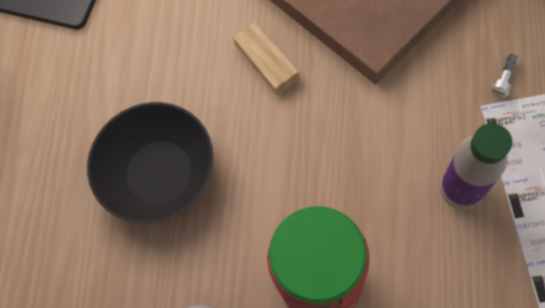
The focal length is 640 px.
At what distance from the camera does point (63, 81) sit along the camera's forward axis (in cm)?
70.6

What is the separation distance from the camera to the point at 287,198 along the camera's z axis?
0.636 meters

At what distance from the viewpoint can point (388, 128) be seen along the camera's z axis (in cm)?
65.2

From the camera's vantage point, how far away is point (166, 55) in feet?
2.313

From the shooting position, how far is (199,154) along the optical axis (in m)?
0.646

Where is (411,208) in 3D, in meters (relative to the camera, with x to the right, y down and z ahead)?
(0.135, 0.054, 0.620)

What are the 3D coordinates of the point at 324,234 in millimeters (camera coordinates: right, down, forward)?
(39, 61, 479)

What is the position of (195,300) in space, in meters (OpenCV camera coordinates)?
(-0.074, 0.141, 0.609)

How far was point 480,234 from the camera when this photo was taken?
23.84 inches

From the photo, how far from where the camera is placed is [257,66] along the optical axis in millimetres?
671

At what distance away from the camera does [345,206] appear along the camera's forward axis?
0.627m

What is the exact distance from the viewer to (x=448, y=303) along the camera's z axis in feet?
1.924
